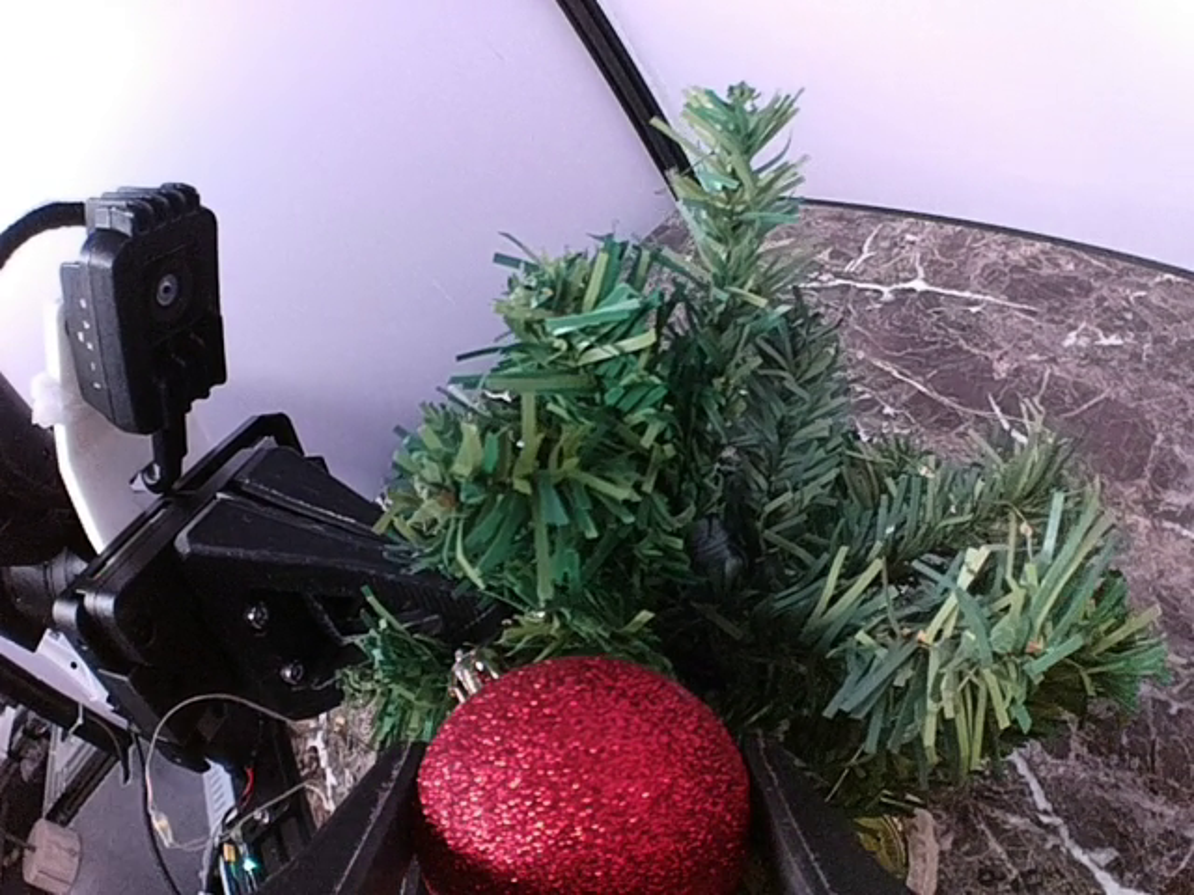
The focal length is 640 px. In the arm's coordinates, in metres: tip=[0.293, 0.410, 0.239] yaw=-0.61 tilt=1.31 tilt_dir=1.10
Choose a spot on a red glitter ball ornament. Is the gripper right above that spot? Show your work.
Red glitter ball ornament: pixel (583, 778)
Where the gripper would land: (582, 772)
Offset right in the image ≈ 0.012 m
Offset up in the image ≈ -0.009 m
Image right, in the arm's axes = (cos(yaw), sin(yaw)) = (cos(-0.61), sin(-0.61)) = (0.820, -0.573)
Image up, in the arm's axes = (-sin(yaw), cos(yaw)) = (0.573, 0.820)
Move = offset right × image right + offset up × image up = 0.012 × (0.820, -0.573) + (-0.009) × (0.573, 0.820) = (0.005, -0.014) m
New position = tip + move = (0.293, 0.410) + (0.005, -0.014) = (0.298, 0.396) m
Length of the move = √(0.005² + (-0.014)²) = 0.015 m
Lined up (within 0.02 m)? 0.015 < 0.02, so yes
